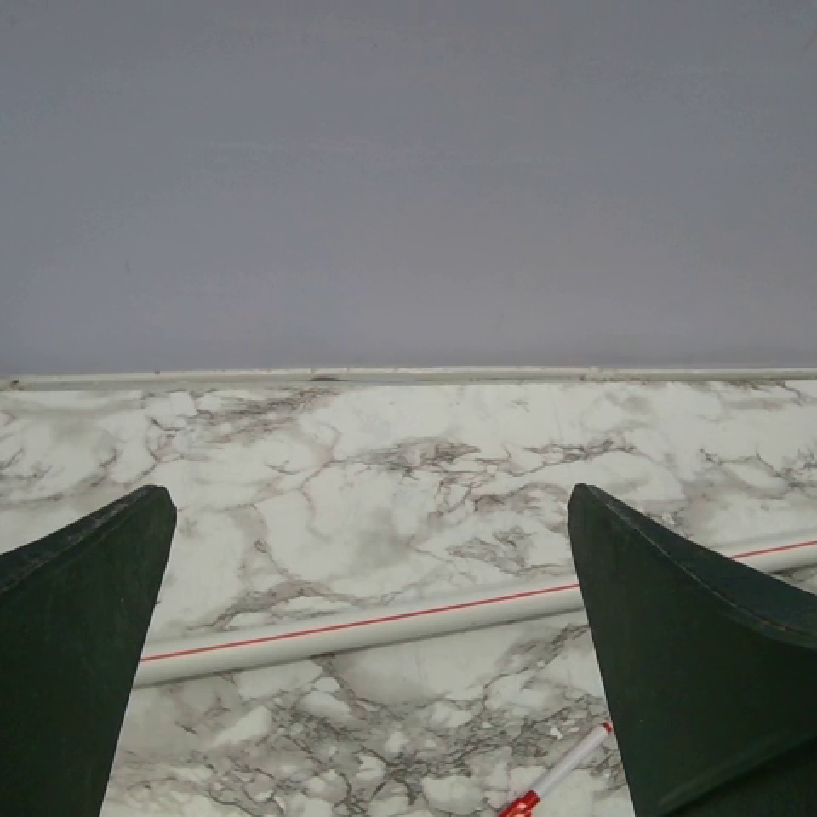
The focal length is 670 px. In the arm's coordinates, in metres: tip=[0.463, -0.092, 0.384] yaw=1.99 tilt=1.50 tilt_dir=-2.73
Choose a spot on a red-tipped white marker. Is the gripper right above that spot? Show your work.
Red-tipped white marker: pixel (562, 770)
Where the gripper would land: (349, 764)
Error right in the picture ≈ 0.143 m
Error up in the picture ≈ -0.004 m
Picture right, in the arm's axes = (cos(yaw), sin(yaw)) = (cos(1.99), sin(1.99)) = (-0.407, 0.913)
Picture up, in the arm's axes = (-sin(yaw), cos(yaw)) = (-0.913, -0.407)
Move = error right × picture right + error up × picture up = 0.143 × (-0.407, 0.913) + (-0.004) × (-0.913, -0.407) = (-0.055, 0.132) m
New position = tip + move = (0.463, -0.092) + (-0.055, 0.132) = (0.408, 0.040) m
Distance to move = √((-0.055)² + 0.132²) = 0.143 m
Lined up (within 0.02 m)? 0.143 ≥ 0.02, so no
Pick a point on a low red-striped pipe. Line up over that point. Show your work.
Low red-striped pipe: pixel (298, 639)
Where the gripper would land: (349, 764)
Error right in the picture ≈ -0.040 m
Error up in the picture ≈ 0.079 m
Picture right, in the arm's axes = (cos(yaw), sin(yaw)) = (cos(1.99), sin(1.99)) = (-0.407, 0.913)
Picture up, in the arm's axes = (-sin(yaw), cos(yaw)) = (-0.913, -0.407)
Move = error right × picture right + error up × picture up = -0.040 × (-0.407, 0.913) + 0.079 × (-0.913, -0.407) = (-0.056, -0.069) m
New position = tip + move = (0.463, -0.092) + (-0.056, -0.069) = (0.407, -0.161) m
Distance to move = √((-0.056)² + (-0.069)²) = 0.089 m
Lined up before moving (within 0.02 m)? 0.089 ≥ 0.02, so no
